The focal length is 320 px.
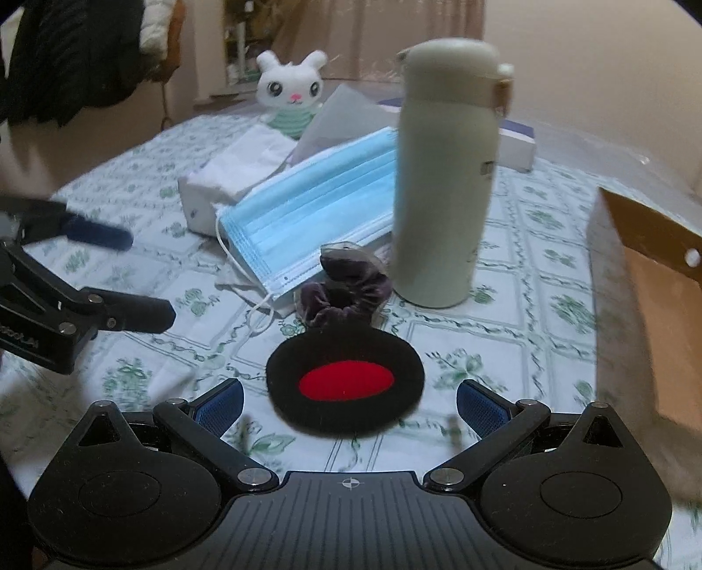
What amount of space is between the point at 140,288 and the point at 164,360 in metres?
0.09

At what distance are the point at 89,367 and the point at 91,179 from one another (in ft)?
1.68

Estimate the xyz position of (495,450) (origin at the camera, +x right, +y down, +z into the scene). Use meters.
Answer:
(0.033, 0.034, 0.065)

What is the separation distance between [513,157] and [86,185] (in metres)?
0.77

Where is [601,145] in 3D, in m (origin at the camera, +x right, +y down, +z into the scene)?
(0.949, -0.600, 0.855)

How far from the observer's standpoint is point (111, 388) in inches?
6.70

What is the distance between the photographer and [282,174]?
24.4 cm

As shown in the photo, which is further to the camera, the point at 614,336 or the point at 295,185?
the point at 295,185

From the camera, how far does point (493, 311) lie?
0.23 m

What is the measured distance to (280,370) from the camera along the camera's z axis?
0.17 metres

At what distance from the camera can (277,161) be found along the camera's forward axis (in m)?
0.26

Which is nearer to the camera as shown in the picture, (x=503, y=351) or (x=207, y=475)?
(x=207, y=475)

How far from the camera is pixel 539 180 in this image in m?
0.44

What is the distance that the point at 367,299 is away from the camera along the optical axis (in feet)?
0.67

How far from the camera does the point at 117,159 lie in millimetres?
529

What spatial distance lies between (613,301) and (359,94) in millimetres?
263

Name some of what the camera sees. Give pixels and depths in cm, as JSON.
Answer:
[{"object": "tall pale green flask", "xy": [445, 176], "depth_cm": 17.4}, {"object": "blue face mask", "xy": [312, 206], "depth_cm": 24.3}, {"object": "dark purple scrunchie", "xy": [345, 285], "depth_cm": 20.5}]

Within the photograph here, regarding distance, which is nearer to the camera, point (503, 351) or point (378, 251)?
point (503, 351)
